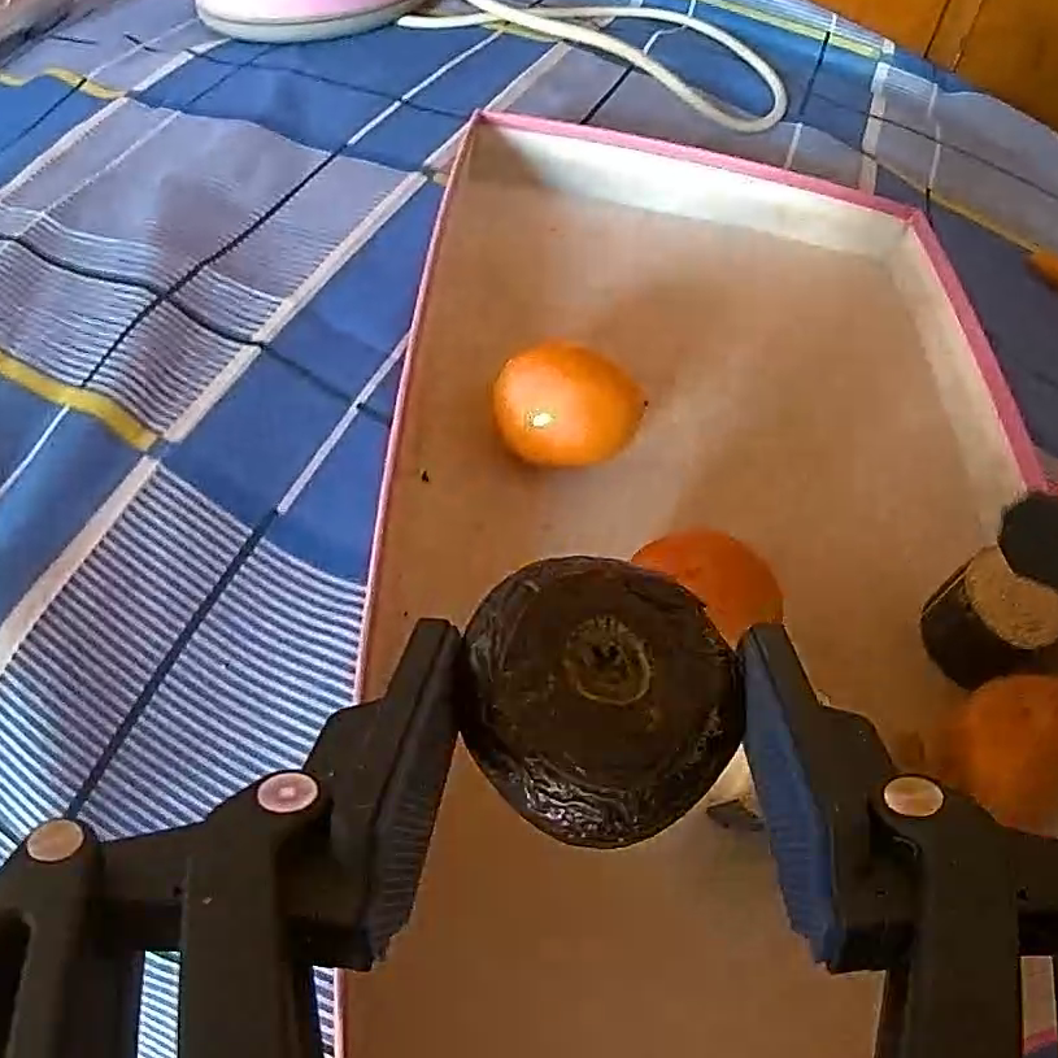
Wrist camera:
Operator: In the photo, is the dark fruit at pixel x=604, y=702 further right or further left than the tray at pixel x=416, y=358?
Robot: right
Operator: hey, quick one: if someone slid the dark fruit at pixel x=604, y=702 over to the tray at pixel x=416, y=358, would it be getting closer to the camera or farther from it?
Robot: farther
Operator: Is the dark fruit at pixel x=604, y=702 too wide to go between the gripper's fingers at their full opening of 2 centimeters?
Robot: yes
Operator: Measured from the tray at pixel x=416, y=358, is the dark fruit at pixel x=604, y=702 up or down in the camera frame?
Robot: down
